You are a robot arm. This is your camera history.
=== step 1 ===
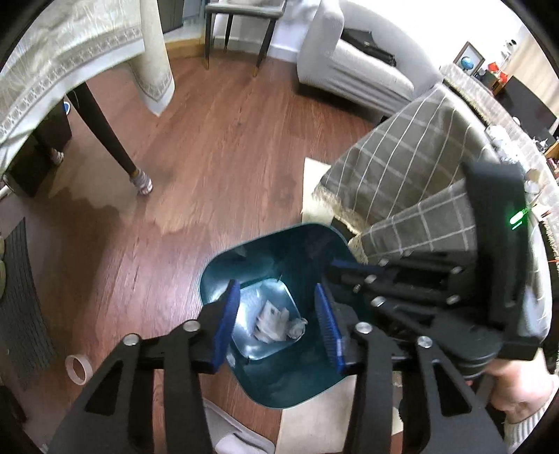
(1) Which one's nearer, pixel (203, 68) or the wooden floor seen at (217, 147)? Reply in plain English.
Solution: Looks like the wooden floor seen at (217, 147).
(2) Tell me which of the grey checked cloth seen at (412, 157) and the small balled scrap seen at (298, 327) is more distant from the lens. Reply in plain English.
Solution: That would be the small balled scrap.
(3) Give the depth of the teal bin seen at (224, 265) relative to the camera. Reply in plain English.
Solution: I'd say 303 millimetres.
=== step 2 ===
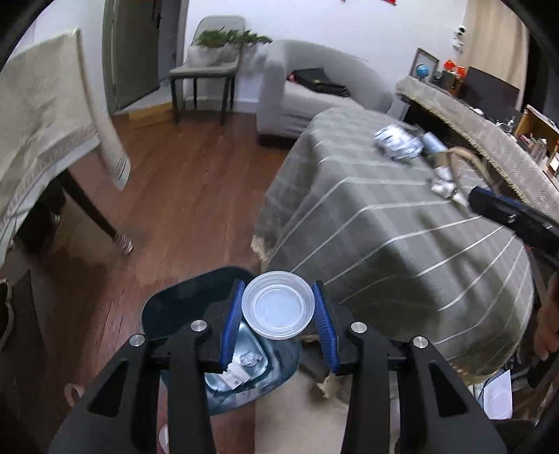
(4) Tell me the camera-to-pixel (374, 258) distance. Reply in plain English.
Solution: Its depth is about 157 millimetres.
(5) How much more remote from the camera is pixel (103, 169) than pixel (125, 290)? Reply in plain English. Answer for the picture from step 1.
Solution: I'd say 109 millimetres.
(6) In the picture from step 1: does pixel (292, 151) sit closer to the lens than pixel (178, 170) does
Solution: Nope.
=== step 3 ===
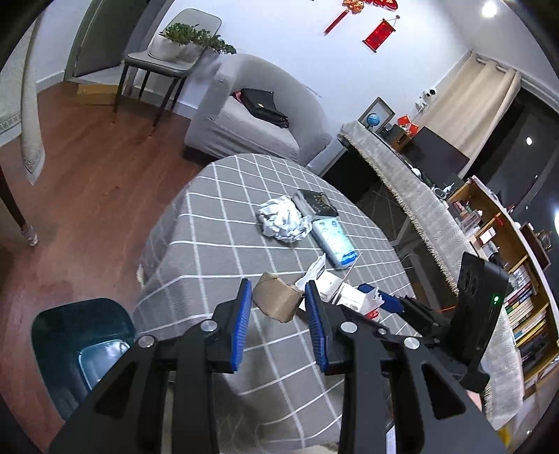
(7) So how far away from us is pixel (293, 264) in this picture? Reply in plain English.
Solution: Somewhere near 240 millimetres.
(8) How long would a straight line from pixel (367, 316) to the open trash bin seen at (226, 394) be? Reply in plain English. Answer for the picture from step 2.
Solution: Somewhere around 430 millimetres.
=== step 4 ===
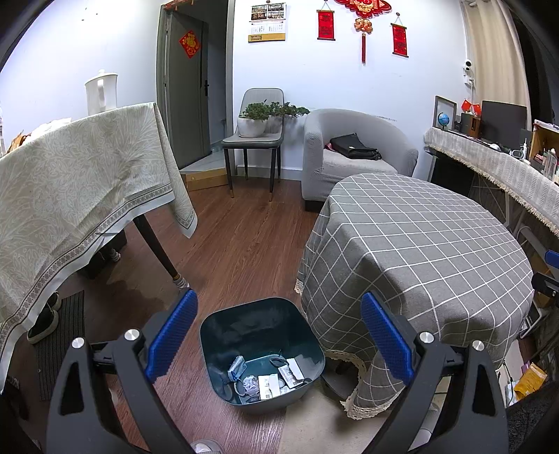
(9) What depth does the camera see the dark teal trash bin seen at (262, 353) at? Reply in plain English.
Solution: Somewhere near 601 millimetres.
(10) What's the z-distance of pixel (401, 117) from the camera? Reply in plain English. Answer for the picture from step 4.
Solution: Around 1397 millimetres.
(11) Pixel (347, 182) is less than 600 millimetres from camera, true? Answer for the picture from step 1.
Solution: Yep.
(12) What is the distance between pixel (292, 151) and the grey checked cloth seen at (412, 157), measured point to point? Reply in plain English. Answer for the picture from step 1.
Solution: Somewhere around 608 millimetres.
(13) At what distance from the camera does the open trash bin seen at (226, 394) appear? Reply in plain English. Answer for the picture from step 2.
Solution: Roughly 410 millimetres from the viewpoint.
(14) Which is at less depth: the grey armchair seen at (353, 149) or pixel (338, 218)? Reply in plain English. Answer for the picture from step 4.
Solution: Pixel (338, 218) is closest.
